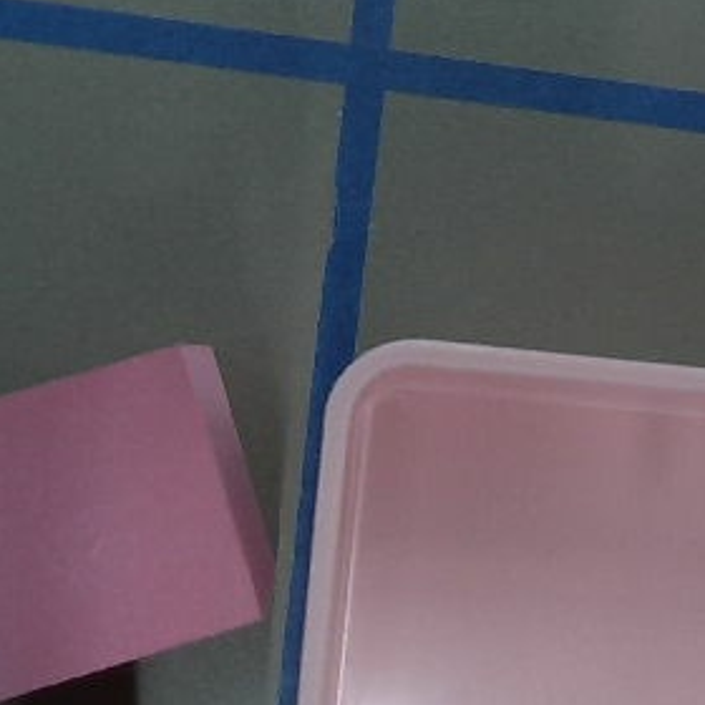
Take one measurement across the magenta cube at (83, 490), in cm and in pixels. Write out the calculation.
Physical size ≈ 5.9 cm
Opposite edges: (51, 383), (134, 658)
Apparent size = √((134 - 51)² + (658 - 383)²) = 287 px
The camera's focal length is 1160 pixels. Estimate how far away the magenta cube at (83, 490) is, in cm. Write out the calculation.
Distance = focal length · physical size / apparent size = 1160 · 5.9 / 287 = 23.8 cm
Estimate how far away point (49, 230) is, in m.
0.288
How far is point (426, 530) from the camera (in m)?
0.301
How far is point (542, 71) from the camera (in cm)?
29.5
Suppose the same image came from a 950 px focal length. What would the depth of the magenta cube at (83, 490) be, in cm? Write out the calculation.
Distance = focal length · physical size / apparent size = 950 · 5.9 / 287 = 19.5 cm
